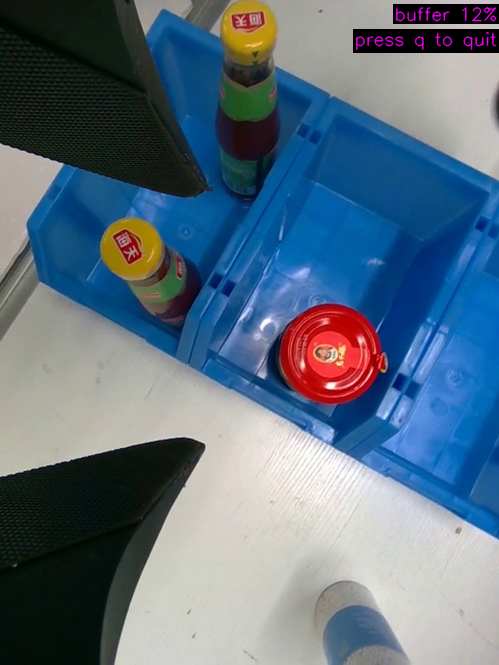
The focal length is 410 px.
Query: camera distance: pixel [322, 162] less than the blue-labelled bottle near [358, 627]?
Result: no
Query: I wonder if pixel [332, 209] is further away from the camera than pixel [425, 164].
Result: yes
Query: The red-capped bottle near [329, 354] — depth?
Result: around 26.4 centimetres
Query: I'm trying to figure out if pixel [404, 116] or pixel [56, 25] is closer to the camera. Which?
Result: pixel [56, 25]
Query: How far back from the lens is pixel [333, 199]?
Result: around 41.7 centimetres
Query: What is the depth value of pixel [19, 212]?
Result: around 41.5 centimetres
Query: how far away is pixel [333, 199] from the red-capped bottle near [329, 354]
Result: around 21.8 centimetres
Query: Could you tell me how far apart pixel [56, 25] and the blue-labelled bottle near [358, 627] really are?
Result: around 39.7 centimetres
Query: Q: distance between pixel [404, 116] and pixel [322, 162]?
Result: around 13.0 centimetres
